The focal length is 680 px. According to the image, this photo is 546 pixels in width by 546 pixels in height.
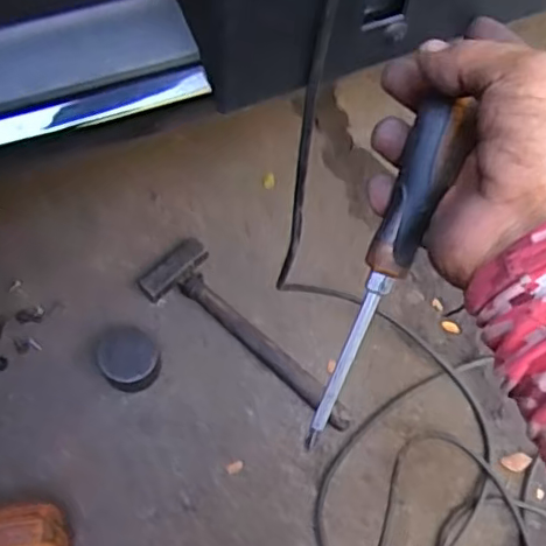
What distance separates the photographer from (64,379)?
0.683 metres

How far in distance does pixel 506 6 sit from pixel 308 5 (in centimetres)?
12.3

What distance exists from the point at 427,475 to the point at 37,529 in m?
0.363

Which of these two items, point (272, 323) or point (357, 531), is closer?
point (357, 531)

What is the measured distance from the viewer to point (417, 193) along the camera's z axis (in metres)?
0.313

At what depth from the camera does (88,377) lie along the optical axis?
68.4 cm

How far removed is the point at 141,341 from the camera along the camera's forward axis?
2.174 feet

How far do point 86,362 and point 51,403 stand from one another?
0.053 meters

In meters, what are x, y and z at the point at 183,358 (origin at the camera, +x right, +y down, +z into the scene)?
(-0.093, 0.090, 0.705)

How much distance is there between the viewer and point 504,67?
0.844ft

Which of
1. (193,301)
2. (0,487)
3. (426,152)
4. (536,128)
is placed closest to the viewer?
(536,128)

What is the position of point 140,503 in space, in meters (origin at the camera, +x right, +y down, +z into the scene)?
(-0.126, 0.220, 0.636)

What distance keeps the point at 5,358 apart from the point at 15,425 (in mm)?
75

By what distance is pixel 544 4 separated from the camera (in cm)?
36.9

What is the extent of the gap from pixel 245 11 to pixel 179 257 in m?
0.472

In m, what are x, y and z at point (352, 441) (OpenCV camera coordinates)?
(0.079, 0.166, 0.669)

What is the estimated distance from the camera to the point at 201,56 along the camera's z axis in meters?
0.317

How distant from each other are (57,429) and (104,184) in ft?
0.947

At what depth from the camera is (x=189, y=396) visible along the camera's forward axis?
2.259 ft

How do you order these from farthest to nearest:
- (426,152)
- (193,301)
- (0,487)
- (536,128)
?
(193,301), (0,487), (426,152), (536,128)

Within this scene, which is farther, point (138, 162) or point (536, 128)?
point (138, 162)

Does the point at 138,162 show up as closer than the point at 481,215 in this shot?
No

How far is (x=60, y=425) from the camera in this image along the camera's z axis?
2.173 ft
